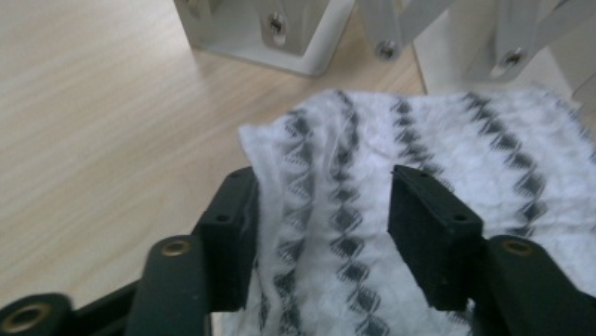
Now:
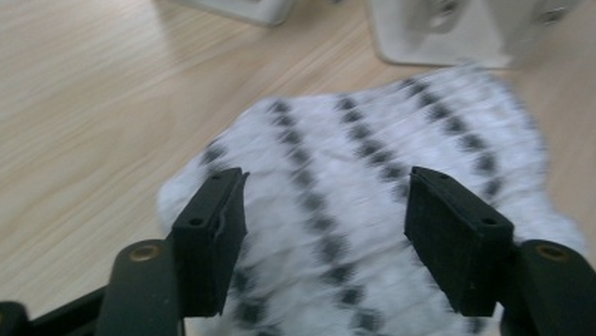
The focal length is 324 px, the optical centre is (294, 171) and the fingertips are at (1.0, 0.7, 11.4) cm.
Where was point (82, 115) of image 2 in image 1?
[127, 180]
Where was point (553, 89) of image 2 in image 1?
out of view
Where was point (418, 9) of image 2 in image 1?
[475, 59]
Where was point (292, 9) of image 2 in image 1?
[332, 58]
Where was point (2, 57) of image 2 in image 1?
[53, 121]
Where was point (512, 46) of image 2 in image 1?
[582, 94]
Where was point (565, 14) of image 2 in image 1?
out of view
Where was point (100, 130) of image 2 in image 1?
[144, 196]
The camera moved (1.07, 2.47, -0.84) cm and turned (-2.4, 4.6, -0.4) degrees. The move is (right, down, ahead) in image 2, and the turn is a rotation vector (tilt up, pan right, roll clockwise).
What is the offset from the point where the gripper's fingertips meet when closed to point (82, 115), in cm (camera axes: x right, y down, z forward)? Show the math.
Match in image 1: (127, 180)
Lens distortion: small
Without the rotation = (127, 180) rotated by (2.4, -4.6, 0.4) degrees = (93, 165)
Shift in y = 165 - 115 = 50 px
Pixels from centre = 165 - 171 = -6 px
Depth = (focal length * move down - pixels from centre * move ahead) / shift = (324 * 2.47 - (-6) * (-0.84)) / 50 = (800.28 - 5.04) / 50 = 795.24 / 50 = 15.9 cm
Right of the camera = (x - centre x) * depth / focal length = (82 - 294) * 15.9 / 324 = -10.4 cm
Down from the camera = (y - centre y) * depth / focal length = (115 - 171) * 15.9 / 324 = -2.7 cm
From the fingertips = (right, down, depth) - fingertips = (-10.4, -2.7, 15.9) - (1.0, 0.7, 11.4) = (-11.4, -3.4, 4.5) cm
Would closing now pinch that exact spot? no
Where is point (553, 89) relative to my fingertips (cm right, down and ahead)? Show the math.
Match in image 1: out of view, so can't triangulate
Depth ~ 19.5 cm
Right of the camera ~ 15.8 cm
Down from the camera ~ -5.0 cm
From the fingertips = (right, down, depth) - fingertips = (15.8, -5.0, 19.5) - (1.0, 0.7, 11.4) = (14.8, -5.7, 8.1) cm
Would closing now pinch that exact spot? no
